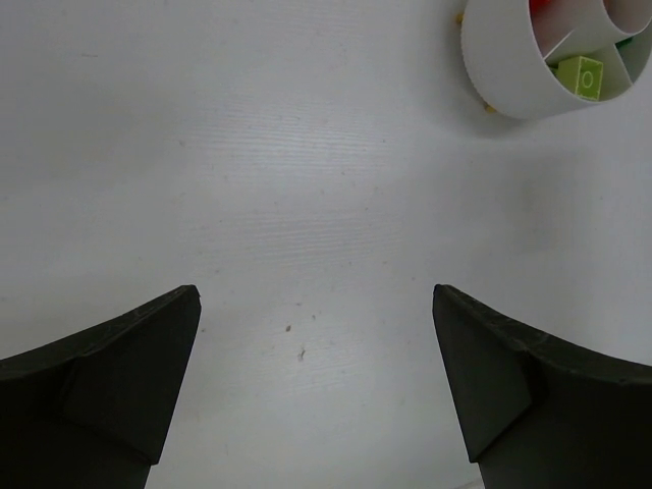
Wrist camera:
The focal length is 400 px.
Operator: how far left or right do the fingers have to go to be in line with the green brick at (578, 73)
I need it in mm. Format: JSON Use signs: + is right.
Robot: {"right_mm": 212}
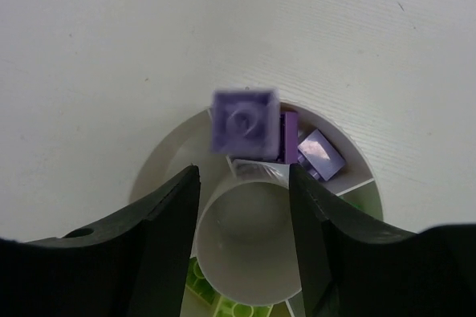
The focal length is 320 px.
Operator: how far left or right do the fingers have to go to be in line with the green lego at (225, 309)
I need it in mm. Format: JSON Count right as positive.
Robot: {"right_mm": -12}
